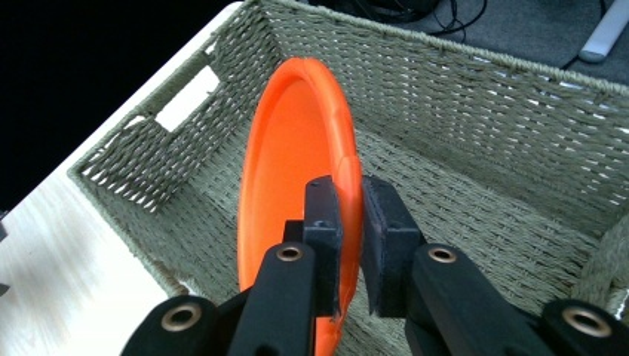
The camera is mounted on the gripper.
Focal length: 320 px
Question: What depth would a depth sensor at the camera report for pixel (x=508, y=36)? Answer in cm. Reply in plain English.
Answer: Maybe 134.4 cm.

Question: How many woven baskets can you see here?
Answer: There is one woven basket.

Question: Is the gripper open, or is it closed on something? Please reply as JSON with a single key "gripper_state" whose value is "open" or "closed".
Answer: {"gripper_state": "closed"}

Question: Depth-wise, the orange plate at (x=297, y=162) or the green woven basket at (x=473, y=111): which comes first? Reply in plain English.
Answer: The orange plate is nearer.

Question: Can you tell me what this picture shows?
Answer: A black robotic gripper is holding an orange plate by its edge, upright over a grey-green woven basket that sits on a pale surface.

